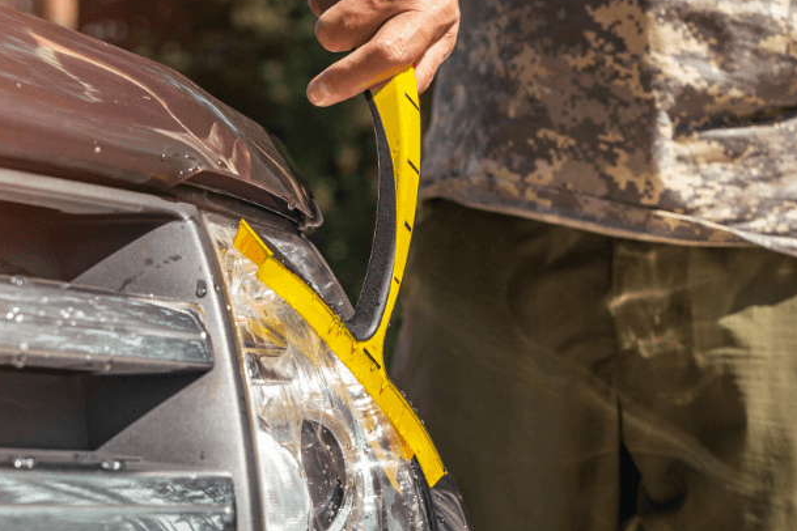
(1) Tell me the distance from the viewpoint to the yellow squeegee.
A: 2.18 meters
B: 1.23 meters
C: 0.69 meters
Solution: B
